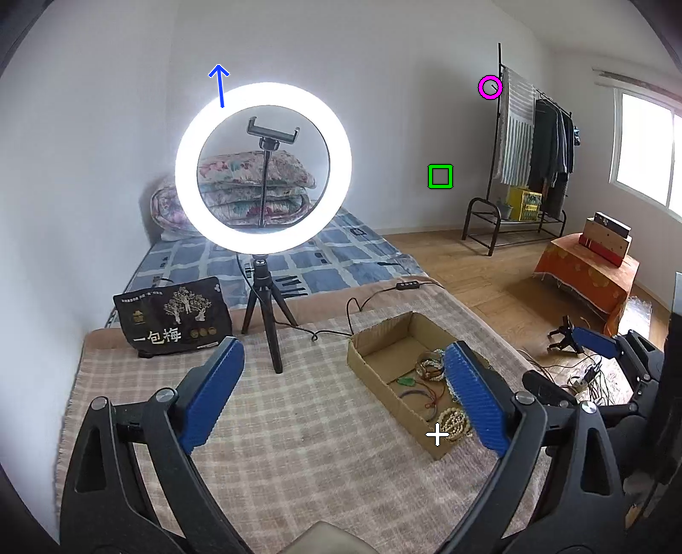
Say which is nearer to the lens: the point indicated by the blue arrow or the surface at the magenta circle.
point indicated by the blue arrow
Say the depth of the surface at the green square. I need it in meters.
1.9
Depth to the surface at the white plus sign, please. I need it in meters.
0.3
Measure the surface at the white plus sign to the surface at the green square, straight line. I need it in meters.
2.0
